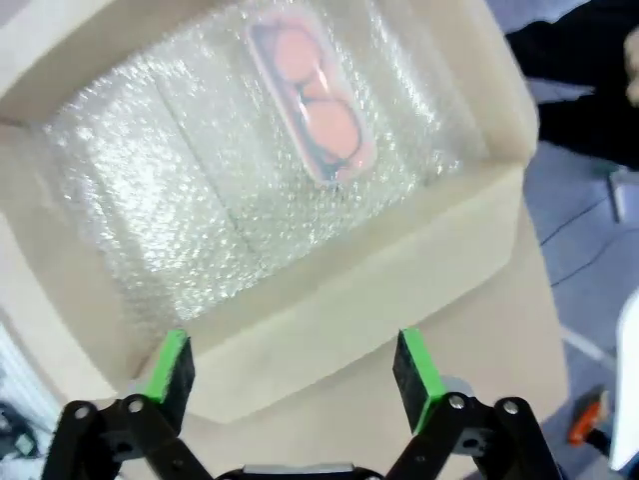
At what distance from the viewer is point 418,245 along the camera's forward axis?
0.787 ft

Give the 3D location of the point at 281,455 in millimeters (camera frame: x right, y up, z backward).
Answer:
(-46, -246, -377)

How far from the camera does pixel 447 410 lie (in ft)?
0.29

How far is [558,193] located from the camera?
1.28 metres

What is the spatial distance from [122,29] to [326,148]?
19.4 cm

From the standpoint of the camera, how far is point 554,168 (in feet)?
4.11

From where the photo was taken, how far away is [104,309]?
0.26 meters

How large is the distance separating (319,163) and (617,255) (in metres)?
1.88

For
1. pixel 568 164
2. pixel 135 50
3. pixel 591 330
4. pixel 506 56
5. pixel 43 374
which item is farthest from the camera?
pixel 591 330

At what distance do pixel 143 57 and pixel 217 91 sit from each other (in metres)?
0.08

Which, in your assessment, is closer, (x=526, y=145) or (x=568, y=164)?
(x=526, y=145)

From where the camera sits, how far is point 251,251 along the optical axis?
1.029 ft

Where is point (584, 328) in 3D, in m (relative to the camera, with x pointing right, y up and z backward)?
(1.335, -0.410, -1.446)

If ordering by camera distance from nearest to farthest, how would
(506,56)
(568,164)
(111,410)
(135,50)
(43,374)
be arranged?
(111,410)
(506,56)
(135,50)
(43,374)
(568,164)

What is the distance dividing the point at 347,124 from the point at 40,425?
0.53m

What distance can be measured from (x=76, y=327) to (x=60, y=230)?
8.7 cm

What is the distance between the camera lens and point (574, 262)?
1359 mm

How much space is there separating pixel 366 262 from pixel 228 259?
13.4cm

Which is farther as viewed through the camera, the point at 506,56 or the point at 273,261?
the point at 273,261

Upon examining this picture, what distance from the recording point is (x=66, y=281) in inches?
8.97

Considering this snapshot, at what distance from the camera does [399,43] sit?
0.941ft

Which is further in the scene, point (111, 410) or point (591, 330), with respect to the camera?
point (591, 330)

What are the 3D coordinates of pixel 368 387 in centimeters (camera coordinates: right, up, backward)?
(5.3, -15.2, -37.1)
